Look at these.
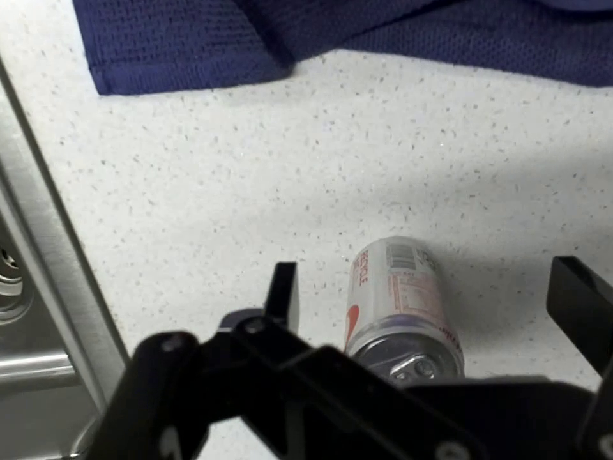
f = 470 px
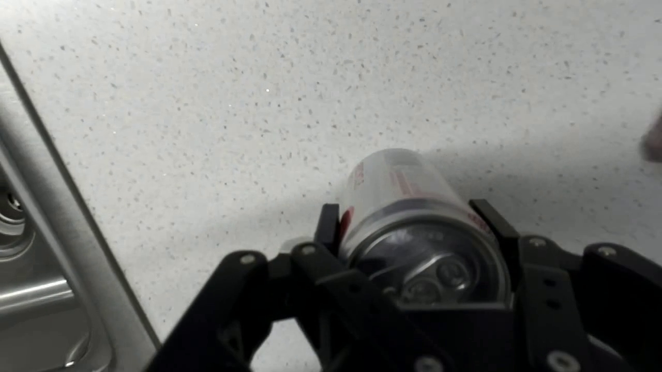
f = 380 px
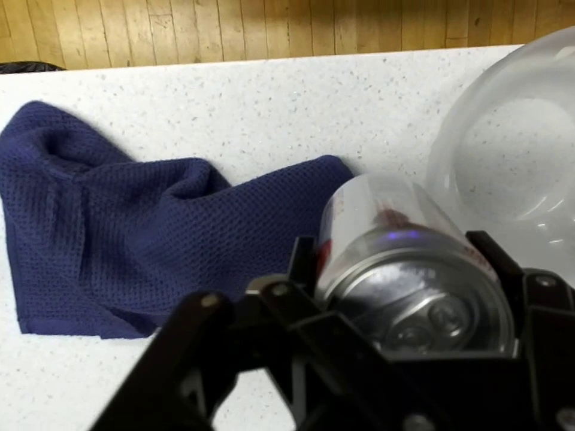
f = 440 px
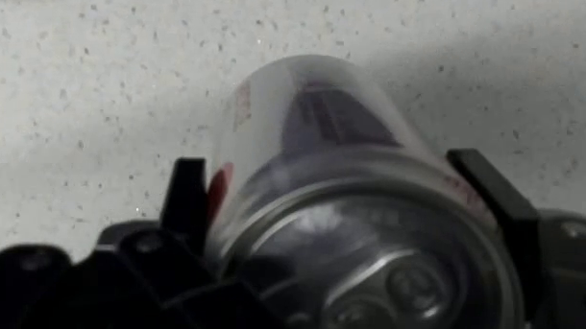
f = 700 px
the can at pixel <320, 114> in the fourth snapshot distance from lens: 15.9 cm
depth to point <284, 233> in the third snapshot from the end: 28.4 cm
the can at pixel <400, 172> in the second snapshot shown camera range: 16.5 cm
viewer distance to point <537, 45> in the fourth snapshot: 32.1 cm
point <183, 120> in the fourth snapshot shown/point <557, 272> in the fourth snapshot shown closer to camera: point <557, 272> in the fourth snapshot shown
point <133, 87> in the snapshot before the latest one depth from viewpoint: 33.4 cm
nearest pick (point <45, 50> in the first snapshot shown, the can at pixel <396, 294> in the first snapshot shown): the can at pixel <396, 294> in the first snapshot shown
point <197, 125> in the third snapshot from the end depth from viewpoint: 25.9 cm
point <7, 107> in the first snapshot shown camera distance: 29.3 cm
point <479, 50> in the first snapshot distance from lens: 24.3 cm
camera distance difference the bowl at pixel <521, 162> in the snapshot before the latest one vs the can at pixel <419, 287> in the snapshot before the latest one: 22.6 cm
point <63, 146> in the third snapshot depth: 32.3 cm
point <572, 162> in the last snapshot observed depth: 34.4 cm
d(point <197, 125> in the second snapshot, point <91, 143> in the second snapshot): 7.7 cm
